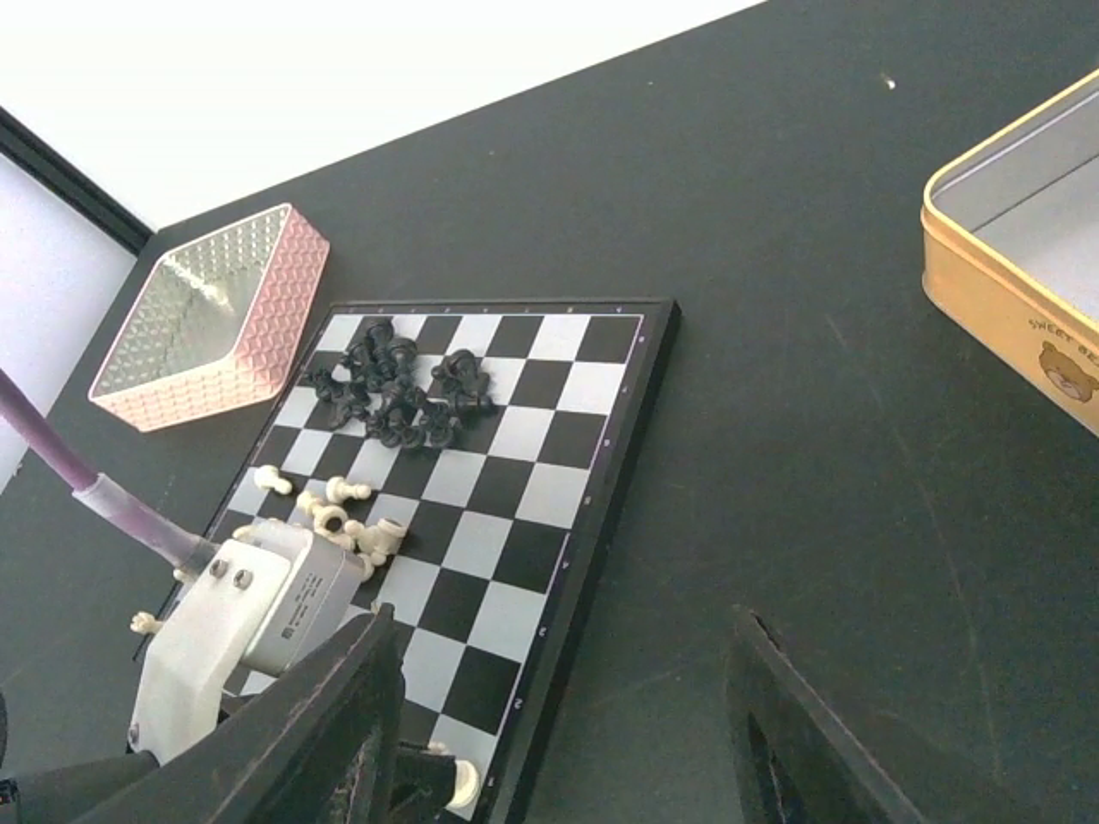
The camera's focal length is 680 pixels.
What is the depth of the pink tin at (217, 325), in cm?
57.5
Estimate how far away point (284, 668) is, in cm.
19.6
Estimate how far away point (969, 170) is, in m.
0.290
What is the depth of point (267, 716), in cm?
6.3
